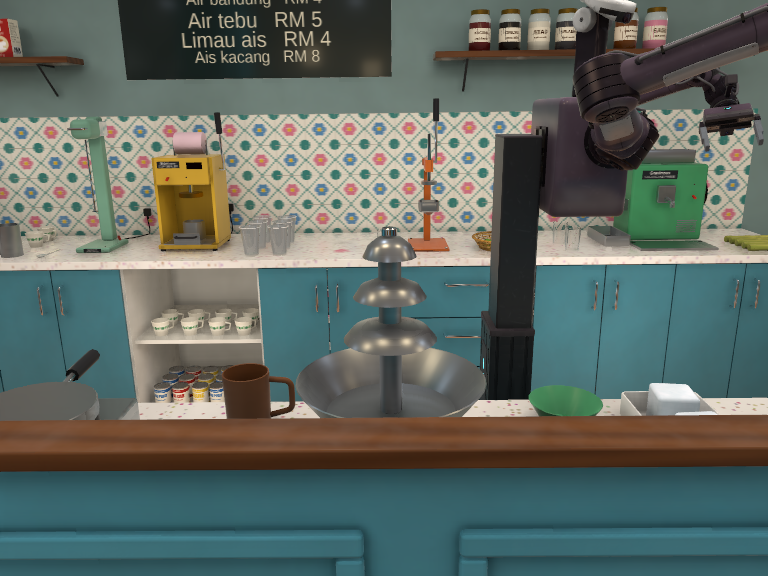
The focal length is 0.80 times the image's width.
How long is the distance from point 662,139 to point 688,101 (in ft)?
0.692

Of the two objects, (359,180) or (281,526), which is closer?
(281,526)

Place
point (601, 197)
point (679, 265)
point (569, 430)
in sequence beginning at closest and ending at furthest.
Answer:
point (569, 430), point (601, 197), point (679, 265)

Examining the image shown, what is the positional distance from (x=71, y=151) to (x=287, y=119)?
3.650 feet

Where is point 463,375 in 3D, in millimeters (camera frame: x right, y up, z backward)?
(137, -151, -1074)

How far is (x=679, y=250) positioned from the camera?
274.1 centimetres

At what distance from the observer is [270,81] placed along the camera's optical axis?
3.054 metres

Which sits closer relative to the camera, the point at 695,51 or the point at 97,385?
the point at 695,51

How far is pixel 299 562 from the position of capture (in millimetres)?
666

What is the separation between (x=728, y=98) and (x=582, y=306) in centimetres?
121.9

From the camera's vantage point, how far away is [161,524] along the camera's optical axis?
654 millimetres

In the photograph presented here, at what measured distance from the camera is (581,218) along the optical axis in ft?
10.589

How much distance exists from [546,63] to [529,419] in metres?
2.737

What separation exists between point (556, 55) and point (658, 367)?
149.2cm

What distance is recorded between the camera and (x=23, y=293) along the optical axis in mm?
2721

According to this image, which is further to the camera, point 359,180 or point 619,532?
point 359,180

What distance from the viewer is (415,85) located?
305.5cm

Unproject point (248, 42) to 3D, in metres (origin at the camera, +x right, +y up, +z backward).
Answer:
(-0.654, 1.185, -3.003)

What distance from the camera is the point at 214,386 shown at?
296.3 cm

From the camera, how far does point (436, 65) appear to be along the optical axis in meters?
3.030

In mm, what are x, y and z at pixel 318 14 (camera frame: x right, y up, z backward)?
(-312, 1304, -2968)

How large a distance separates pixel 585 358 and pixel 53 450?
2.501 meters

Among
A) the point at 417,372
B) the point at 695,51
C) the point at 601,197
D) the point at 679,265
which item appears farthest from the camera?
the point at 679,265
